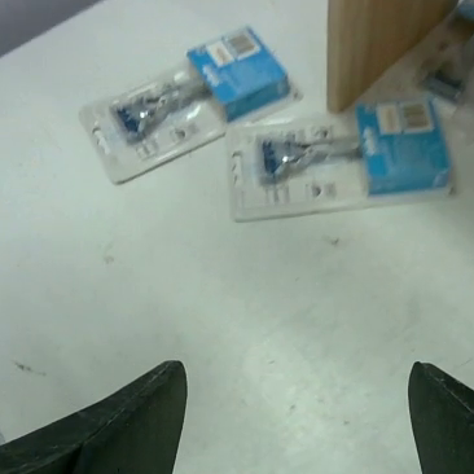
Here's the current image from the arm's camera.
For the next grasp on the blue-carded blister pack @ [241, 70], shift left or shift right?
Left.

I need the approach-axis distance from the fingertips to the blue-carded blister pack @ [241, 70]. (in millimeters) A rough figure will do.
389 millimeters.

